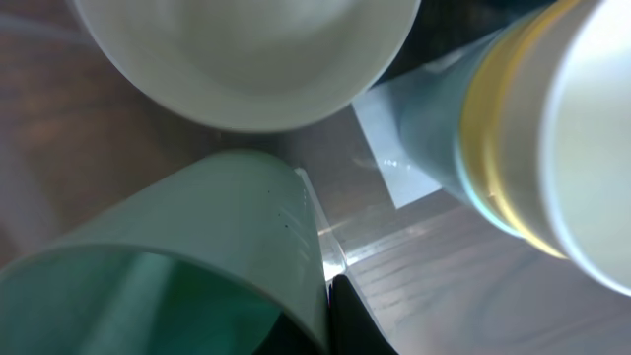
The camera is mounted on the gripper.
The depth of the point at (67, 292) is 4 in.
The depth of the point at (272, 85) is 7 in.
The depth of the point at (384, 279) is 8 in.
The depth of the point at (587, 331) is 9 in.
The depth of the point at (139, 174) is 7 in.
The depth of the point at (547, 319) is 9 in.
